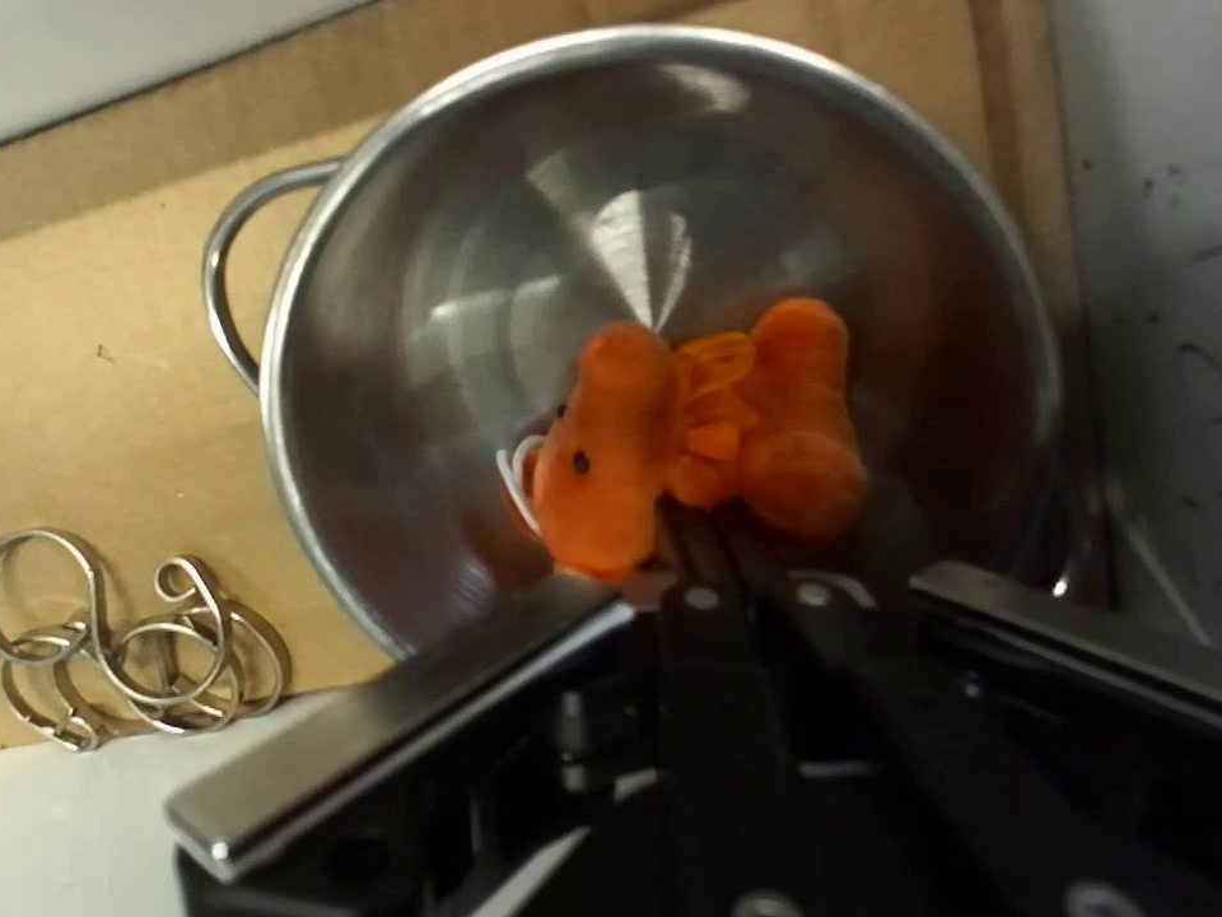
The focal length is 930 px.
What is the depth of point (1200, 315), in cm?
11.9
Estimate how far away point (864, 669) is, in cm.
10.8
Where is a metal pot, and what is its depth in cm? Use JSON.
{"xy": [654, 173], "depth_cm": 16.6}
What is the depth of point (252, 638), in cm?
24.2
